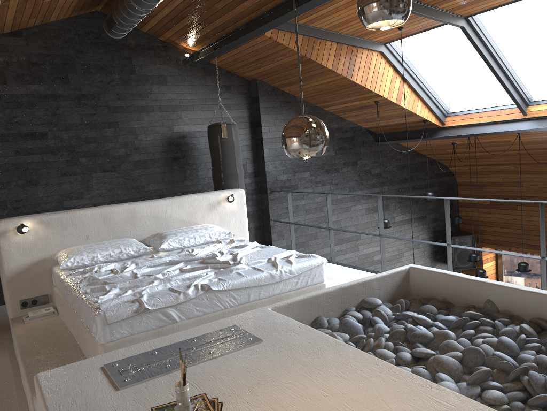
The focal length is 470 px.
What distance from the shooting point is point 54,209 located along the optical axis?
231 inches

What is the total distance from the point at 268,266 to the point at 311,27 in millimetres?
3567

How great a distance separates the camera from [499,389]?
81.0 inches

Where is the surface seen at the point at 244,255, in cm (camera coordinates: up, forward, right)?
(-45, 418, -26)

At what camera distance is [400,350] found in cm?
249

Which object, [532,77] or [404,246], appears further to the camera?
[404,246]

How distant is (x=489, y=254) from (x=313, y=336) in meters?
8.49

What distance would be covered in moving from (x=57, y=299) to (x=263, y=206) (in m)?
3.83

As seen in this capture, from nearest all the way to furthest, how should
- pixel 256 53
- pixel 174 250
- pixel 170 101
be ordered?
pixel 174 250
pixel 256 53
pixel 170 101

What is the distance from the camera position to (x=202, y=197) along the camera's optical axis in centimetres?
535

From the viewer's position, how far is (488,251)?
4.38 m

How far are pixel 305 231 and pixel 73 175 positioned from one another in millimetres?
3640

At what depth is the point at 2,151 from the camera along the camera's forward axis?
5.54 metres

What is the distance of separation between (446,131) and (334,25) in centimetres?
266

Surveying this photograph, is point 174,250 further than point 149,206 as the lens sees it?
No

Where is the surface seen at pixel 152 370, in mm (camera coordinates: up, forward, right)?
(-747, 2142, -547)

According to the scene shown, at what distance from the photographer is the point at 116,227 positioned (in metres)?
4.86

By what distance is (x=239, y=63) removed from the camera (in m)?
6.75

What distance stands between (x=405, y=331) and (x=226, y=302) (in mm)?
1275

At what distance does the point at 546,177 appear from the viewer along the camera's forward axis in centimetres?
829

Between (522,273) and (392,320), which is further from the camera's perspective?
(522,273)

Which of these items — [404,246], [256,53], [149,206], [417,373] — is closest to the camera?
[417,373]

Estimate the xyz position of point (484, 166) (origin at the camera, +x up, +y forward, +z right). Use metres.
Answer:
(0.73, 8.97, 4.00)
